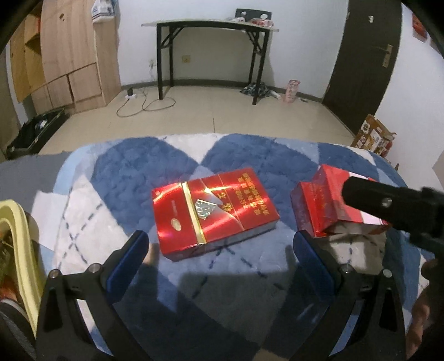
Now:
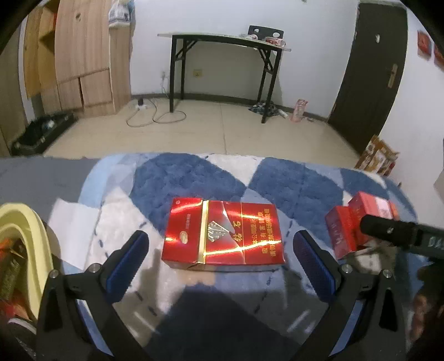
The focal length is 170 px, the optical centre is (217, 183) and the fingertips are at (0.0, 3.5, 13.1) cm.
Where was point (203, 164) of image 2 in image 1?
[159, 145]
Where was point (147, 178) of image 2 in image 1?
[107, 163]
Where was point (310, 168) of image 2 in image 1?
[280, 142]
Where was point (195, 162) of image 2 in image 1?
[153, 144]
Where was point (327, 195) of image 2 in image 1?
[296, 170]
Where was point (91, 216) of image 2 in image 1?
[62, 203]
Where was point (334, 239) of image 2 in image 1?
[299, 220]
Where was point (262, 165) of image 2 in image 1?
[220, 141]
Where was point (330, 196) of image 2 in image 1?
[300, 172]
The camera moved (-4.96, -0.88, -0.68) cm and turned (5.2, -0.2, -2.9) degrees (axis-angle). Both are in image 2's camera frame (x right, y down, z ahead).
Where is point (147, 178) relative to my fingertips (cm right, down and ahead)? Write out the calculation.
In image 1: (107, 163)
Lens distortion: too large to triangulate
Depth by eye ~ 17.6 cm
Right of the camera ~ -7.7 cm
Down from the camera ~ -0.6 cm
Offset = (right, down, depth) - fingertips = (-7.7, -0.6, 17.6) - (0.0, 3.5, 13.1) = (-7.7, -4.1, 4.5) cm
Would closing now pinch that exact spot? no
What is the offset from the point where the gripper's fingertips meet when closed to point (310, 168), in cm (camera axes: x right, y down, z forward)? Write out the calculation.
In image 1: (280, 142)
Lens distortion: too large to triangulate
Depth by eye ~ 21.6 cm
Right of the camera ~ 13.3 cm
Down from the camera ~ -2.2 cm
Offset = (right, down, depth) - fingertips = (13.3, -2.2, 21.6) - (0.0, 3.5, 13.1) = (13.3, -5.7, 8.5) cm
Would closing now pinch that exact spot? no
